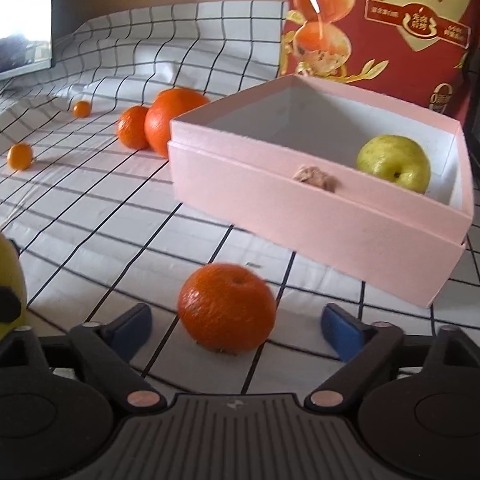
Q1. Imagine showing someone this image flipped left-to-right; which object would they see farther right, the large round orange @ [226, 307] or the small orange @ [131, 134]?
1: the large round orange
2: the small orange
A1. 2

Q2. Does the small orange @ [131, 134] fail to be farther from the lens than the large round orange @ [226, 307]?
1: no
2: yes
A2. 1

Q3. To keep a napkin apart from the small orange @ [131, 134], which side of the photo, left or right, should it be placed on?
1: left
2: right
A3. 2

